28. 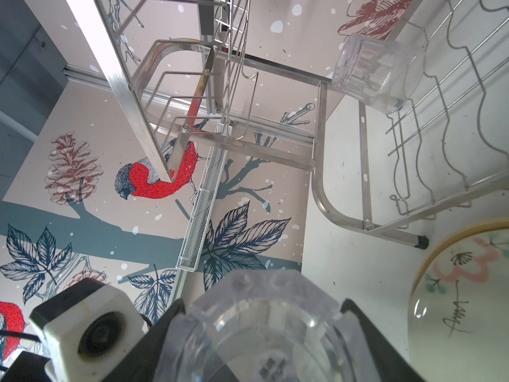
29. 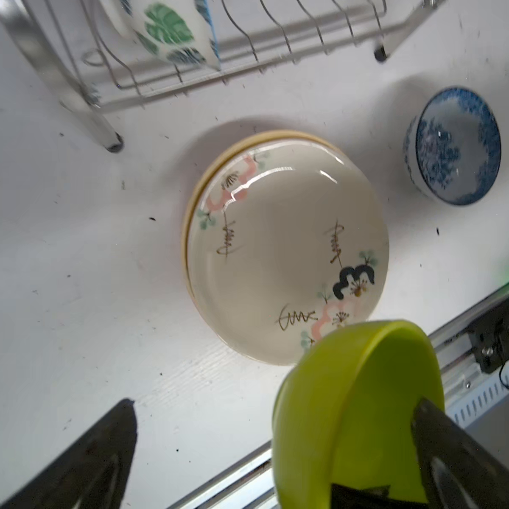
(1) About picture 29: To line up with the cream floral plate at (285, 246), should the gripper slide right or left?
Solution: Right
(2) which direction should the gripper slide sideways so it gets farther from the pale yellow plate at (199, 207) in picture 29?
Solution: Right
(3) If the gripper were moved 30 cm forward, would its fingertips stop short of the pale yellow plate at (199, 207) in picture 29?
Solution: No
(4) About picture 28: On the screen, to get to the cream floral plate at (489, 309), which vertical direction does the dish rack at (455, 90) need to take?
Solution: Down
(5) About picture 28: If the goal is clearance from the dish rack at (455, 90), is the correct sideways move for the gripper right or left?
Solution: Left
